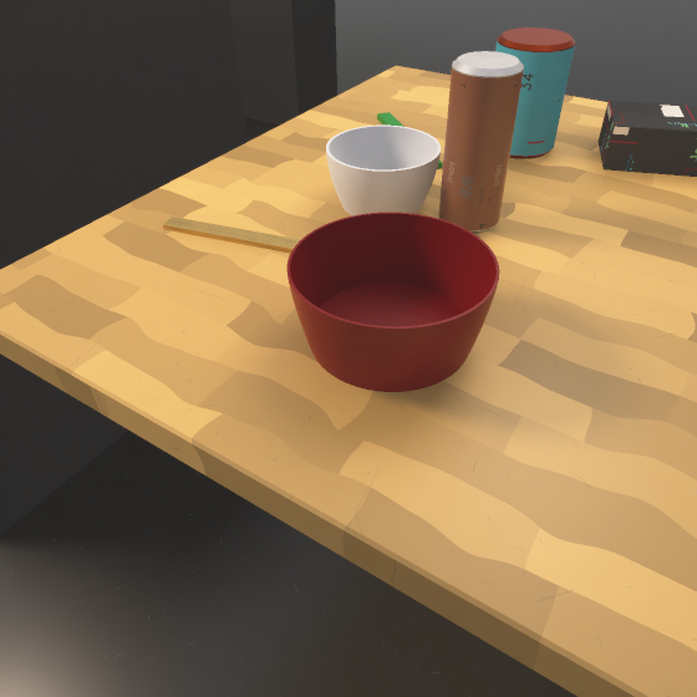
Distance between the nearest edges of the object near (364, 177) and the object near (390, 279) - 81 millimeters
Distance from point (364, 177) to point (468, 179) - 85 millimeters
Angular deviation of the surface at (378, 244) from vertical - 10 deg
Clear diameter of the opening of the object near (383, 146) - 96 millimeters
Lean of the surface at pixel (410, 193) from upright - 14 deg
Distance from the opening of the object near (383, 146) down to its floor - 46 millimeters
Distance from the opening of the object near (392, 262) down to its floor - 53 millimeters
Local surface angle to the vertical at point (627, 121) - 88 deg
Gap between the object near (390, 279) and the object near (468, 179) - 85 millimeters
